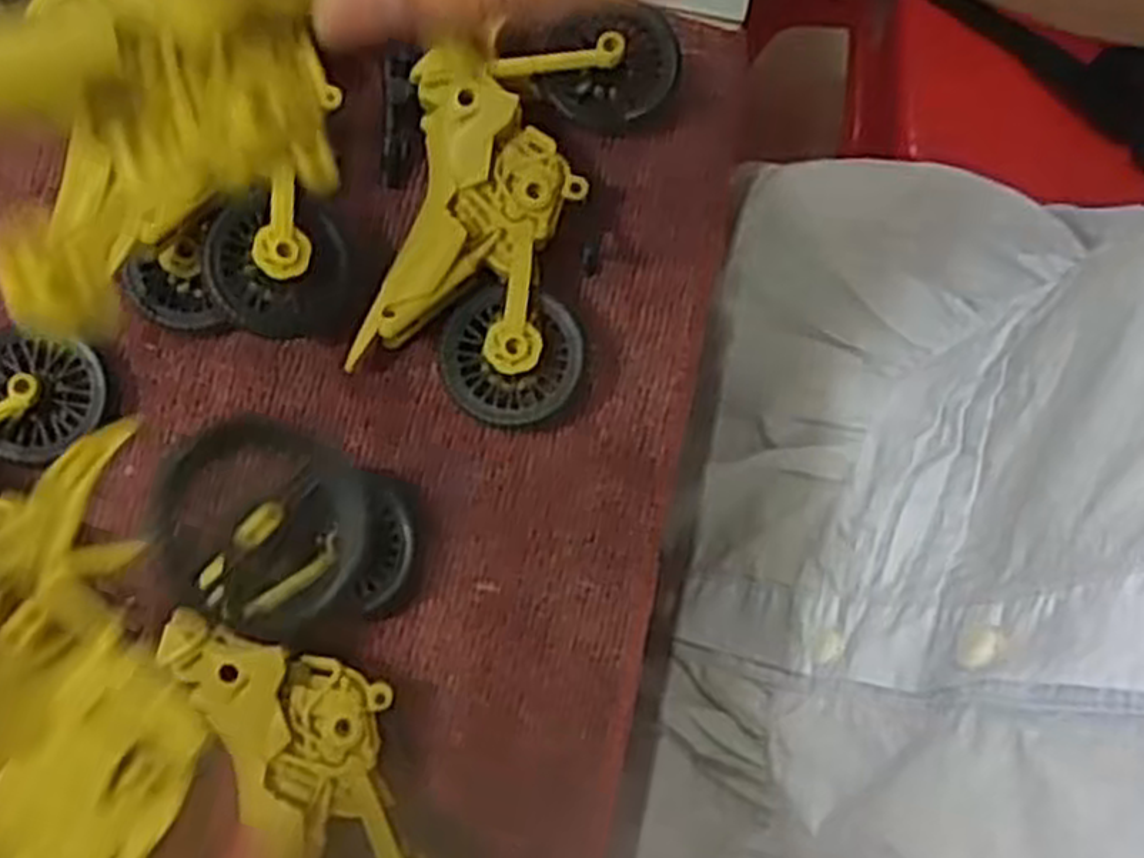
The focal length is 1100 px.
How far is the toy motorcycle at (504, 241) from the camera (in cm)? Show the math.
Opposite edges: (633, 7), (498, 430)
Real size ≈ 11.7 cm
Size in the image = √((633 − 498)² + (430 − 7)²) = 444 px
Depth = focal length × real size / size in the image = 1100 × 11.7 / 444 = 29.0 cm
